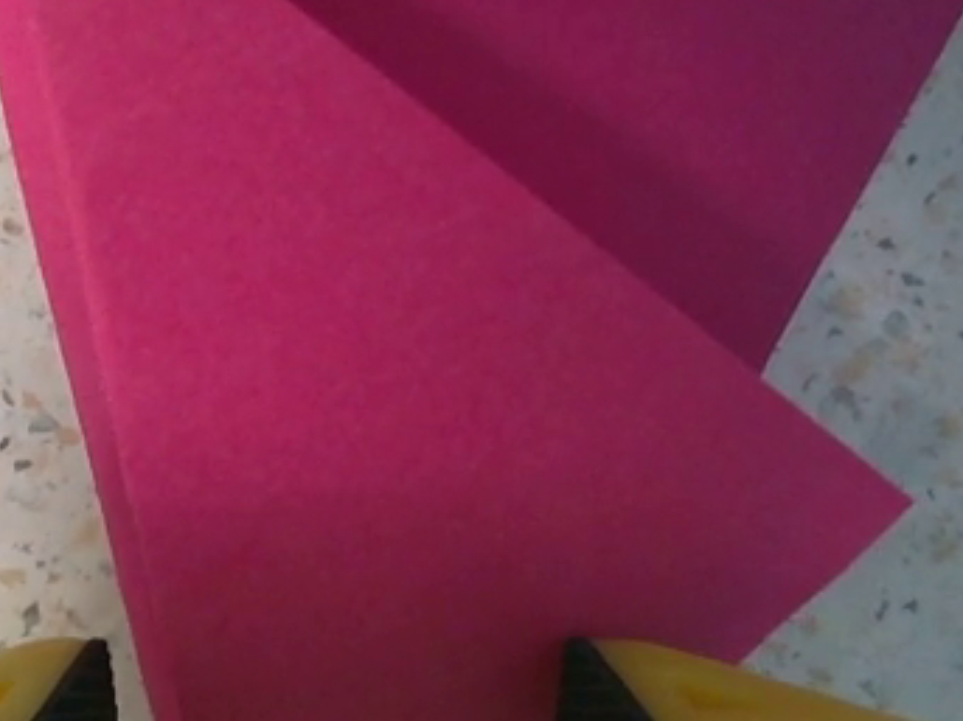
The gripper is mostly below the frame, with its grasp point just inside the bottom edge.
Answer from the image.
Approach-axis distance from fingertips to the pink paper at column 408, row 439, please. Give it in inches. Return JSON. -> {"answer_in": 0.6}
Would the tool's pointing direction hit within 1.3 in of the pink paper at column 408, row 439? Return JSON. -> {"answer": true}
